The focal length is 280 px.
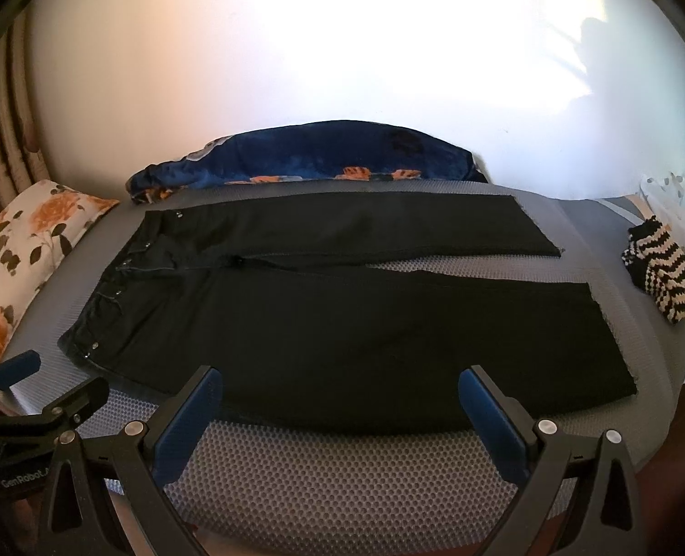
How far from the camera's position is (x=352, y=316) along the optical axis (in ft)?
0.952

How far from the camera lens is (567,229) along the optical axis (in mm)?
423

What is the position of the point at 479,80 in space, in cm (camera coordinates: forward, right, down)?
(43.6, 29.0, -42.3)

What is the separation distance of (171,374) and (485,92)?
724 millimetres

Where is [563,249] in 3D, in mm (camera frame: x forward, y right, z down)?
(373, 381, -53)

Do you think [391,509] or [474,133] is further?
[474,133]

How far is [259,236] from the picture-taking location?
0.400m

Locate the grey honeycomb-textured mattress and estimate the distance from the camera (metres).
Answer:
[342, 487], 0.166 metres

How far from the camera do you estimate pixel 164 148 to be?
0.581 m

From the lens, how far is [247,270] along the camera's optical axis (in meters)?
0.348

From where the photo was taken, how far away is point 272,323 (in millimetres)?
287

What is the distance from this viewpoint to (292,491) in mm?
162

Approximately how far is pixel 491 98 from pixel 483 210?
11.00 inches

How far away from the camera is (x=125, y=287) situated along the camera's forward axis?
330mm

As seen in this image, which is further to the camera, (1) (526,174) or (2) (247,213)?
(1) (526,174)

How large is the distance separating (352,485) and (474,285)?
25.7 cm

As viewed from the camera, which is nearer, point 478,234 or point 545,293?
point 545,293

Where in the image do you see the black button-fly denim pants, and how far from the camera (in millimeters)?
[342, 314], 293 millimeters

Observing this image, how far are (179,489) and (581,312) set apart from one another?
0.483 m
